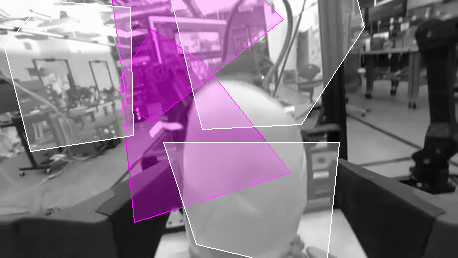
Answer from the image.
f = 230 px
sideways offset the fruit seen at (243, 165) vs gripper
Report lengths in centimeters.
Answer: 0.5 to the left
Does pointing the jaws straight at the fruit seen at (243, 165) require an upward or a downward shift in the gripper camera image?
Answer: up
